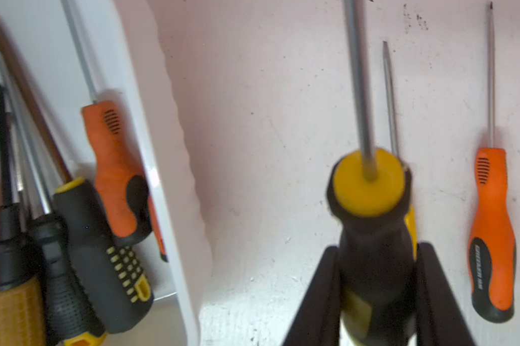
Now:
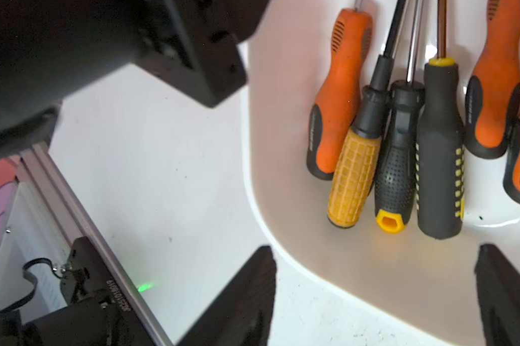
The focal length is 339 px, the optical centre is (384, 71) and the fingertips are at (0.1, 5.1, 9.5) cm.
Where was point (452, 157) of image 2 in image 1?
[106, 258]
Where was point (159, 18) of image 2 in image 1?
out of view
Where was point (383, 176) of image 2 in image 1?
[53, 308]
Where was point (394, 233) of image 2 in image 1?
out of view
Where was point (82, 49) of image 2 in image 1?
out of view
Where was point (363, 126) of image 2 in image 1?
[5, 279]
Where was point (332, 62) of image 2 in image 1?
out of view
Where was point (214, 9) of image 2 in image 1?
out of view
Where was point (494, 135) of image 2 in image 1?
[126, 224]
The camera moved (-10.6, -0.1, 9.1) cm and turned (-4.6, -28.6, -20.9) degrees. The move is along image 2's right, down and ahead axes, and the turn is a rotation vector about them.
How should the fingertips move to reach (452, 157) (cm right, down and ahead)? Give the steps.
In image 1: (106, 258)
Lens distortion: small
Without the rotation = (106, 258) rotated by (4.6, 28.6, 20.9) degrees = (292, 130)
Disparity in x = 292 − 452 = -160 px
Pixels from centre = 292 − 384 = -92 px
Depth = (focal length × move right − pixels from centre × move ahead) / disparity = (339 × (-10.6) − (-92) × 9.1) / (-160) = (-3593.4 − (-837.2)) / (-160) = -2756.2 / (-160) = 17.2 cm
Right of the camera ≈ 3.5 cm
Down from the camera ≈ 4.1 cm
Offset = (right, down, depth) − fingertips = (3.5, 4.1, 17.2) − (0.1, 5.1, 9.5) = (3.4, -1.0, 7.7) cm
Between the fingers? no
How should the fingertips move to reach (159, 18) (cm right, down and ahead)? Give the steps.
In image 1: out of view, so can't triangulate
Depth ≈ 10.0 cm
Right of the camera ≈ -6.6 cm
Down from the camera ≈ -1.4 cm
Offset = (right, down, depth) − fingertips = (-6.6, -1.4, 10.0) − (0.1, 5.1, 9.5) = (-6.7, -6.5, 0.5) cm
Between the fingers? no
